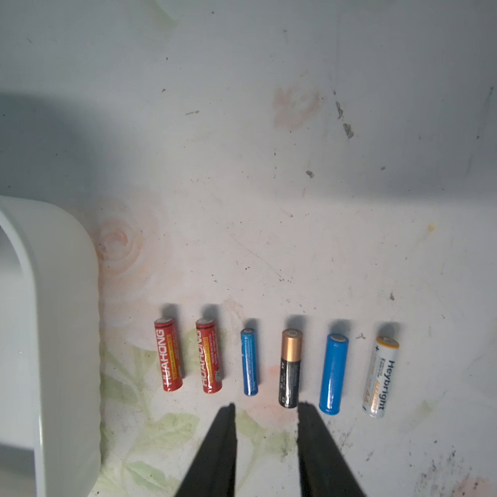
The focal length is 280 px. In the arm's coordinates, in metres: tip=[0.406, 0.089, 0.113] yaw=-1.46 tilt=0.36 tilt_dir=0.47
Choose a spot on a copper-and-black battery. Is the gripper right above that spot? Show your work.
Copper-and-black battery: at (293, 335)
Going straight down, the gripper lands at: (277, 313)
Error right in the image ≈ 0.011 m
Error up in the image ≈ -0.010 m
Image right, in the arm's axes = (cos(yaw), sin(yaw)) = (cos(-1.46), sin(-1.46)) = (0.111, -0.994)
Image up, in the arm's axes = (-sin(yaw), cos(yaw)) = (0.994, 0.111)
Move = error right · image right + error up · image up = 0.011 · (0.111, -0.994) + (-0.010) · (0.994, 0.111) = (-0.009, -0.012) m
New position = tip + move = (0.406, 0.089) + (-0.009, -0.012) = (0.397, 0.077) m
Length of the move = √((-0.009)² + (-0.012)²) = 0.015 m
Lined up (within 0.02 m)? 0.015 < 0.02, so yes
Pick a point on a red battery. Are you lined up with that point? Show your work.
Red battery: at (204, 325)
Going straight down, the gripper lands at: (277, 313)
Error right in the image ≈ -0.048 m
Error up in the image ≈ -0.006 m
Image right, in the arm's axes = (cos(yaw), sin(yaw)) = (cos(-1.46), sin(-1.46)) = (0.111, -0.994)
Image up, in the arm's axes = (-sin(yaw), cos(yaw)) = (0.994, 0.111)
Move = error right · image right + error up · image up = -0.048 · (0.111, -0.994) + (-0.006) · (0.994, 0.111) = (-0.011, 0.047) m
New position = tip + move = (0.406, 0.089) + (-0.011, 0.047) = (0.395, 0.136) m
Length of the move = √((-0.011)² + 0.047²) = 0.048 m
Lined up (within 0.02 m)? 0.048 ≥ 0.02, so no
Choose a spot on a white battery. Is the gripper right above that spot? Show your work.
White battery: at (387, 347)
Going straight down, the gripper lands at: (277, 313)
Error right in the image ≈ 0.069 m
Error up in the image ≈ -0.014 m
Image right, in the arm's axes = (cos(yaw), sin(yaw)) = (cos(-1.46), sin(-1.46)) = (0.111, -0.994)
Image up, in the arm's axes = (-sin(yaw), cos(yaw)) = (0.994, 0.111)
Move = error right · image right + error up · image up = 0.069 · (0.111, -0.994) + (-0.014) · (0.994, 0.111) = (-0.006, -0.070) m
New position = tip + move = (0.406, 0.089) + (-0.006, -0.070) = (0.400, 0.019) m
Length of the move = √((-0.006)² + (-0.070)²) = 0.070 m
Lined up (within 0.02 m)? 0.070 ≥ 0.02, so no
